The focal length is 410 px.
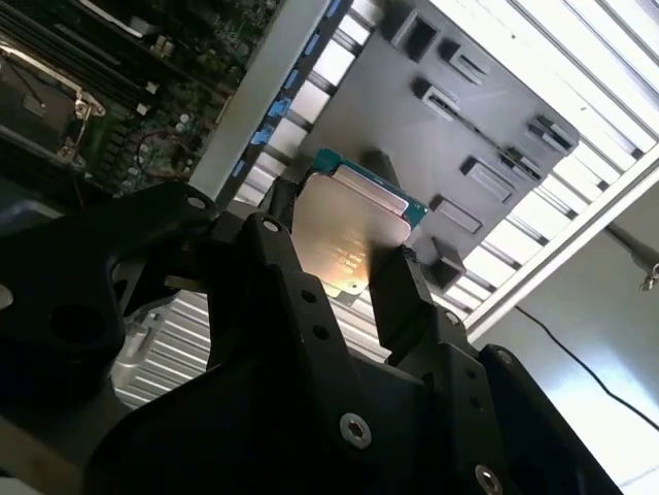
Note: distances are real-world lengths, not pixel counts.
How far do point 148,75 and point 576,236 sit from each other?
458 mm

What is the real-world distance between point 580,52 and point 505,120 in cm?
8.1

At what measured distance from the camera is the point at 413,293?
13.1 cm

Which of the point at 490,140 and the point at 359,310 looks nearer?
the point at 490,140

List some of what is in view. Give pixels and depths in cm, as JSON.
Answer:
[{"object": "cpu", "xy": [351, 232], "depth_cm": 14.4}]

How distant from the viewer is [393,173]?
1.145 ft

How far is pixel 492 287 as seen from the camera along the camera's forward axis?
0.486 metres

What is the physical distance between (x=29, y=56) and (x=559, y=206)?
0.511 m

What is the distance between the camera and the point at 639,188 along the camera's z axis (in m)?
0.417

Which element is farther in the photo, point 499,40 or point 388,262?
point 499,40

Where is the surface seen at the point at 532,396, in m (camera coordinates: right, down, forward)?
(0.050, 0.037, 0.099)

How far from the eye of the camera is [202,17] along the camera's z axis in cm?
31.3

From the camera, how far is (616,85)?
36.7 centimetres

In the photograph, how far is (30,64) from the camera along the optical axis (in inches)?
12.92

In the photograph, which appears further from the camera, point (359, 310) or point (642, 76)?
point (359, 310)

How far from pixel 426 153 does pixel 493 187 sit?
0.076 m

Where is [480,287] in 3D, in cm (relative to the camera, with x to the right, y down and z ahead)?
(18.1, 4.8, 48.4)

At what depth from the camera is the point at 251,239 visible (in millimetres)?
103
